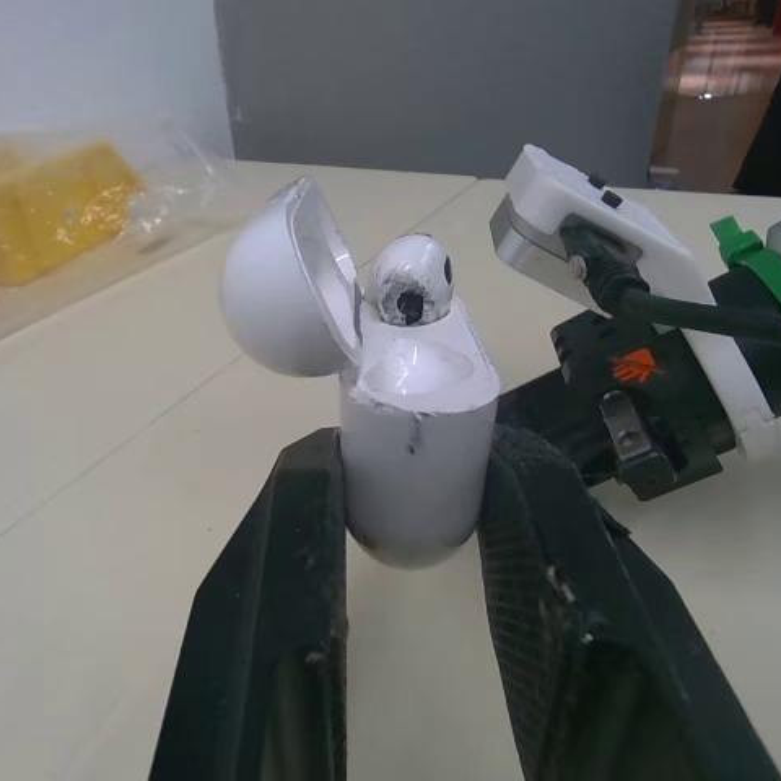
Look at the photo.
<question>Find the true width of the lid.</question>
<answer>About 1.8 cm</answer>
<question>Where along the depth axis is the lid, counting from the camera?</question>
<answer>About 7.2 cm</answer>
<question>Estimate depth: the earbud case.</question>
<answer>About 7.4 cm</answer>
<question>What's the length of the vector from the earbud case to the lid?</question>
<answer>About 2.1 cm</answer>
